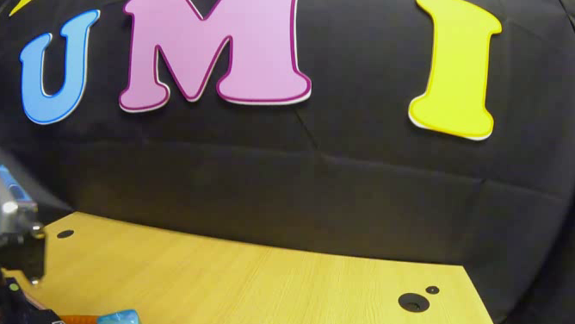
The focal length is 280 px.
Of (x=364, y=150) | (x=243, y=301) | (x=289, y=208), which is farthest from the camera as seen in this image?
(x=289, y=208)

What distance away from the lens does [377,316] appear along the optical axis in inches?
13.89

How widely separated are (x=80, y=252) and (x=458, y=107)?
2.781 feet

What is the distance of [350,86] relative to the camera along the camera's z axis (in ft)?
1.38

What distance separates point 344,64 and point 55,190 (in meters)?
0.86

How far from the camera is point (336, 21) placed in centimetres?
39.3

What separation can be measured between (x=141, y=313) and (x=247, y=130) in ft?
1.26

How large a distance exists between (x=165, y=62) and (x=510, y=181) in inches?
26.85

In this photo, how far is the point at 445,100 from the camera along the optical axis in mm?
399

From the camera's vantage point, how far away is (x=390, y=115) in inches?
16.67

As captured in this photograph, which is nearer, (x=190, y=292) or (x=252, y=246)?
(x=190, y=292)

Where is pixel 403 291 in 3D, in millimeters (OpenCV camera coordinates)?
(213, 254, 415)

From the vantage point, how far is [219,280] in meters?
0.44

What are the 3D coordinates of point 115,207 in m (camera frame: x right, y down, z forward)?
(-0.445, 0.109, 0.611)

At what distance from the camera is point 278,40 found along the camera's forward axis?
412mm

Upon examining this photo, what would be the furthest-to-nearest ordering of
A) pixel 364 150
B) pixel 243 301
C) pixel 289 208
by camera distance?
pixel 289 208 > pixel 364 150 > pixel 243 301

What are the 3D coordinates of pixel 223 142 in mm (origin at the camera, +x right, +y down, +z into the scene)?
(-114, -42, 489)

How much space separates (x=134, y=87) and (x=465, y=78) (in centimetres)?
59.1

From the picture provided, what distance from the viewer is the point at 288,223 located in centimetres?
53.3

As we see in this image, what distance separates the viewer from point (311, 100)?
17.17 inches

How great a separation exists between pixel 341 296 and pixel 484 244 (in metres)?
0.34

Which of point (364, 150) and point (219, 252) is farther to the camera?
point (219, 252)
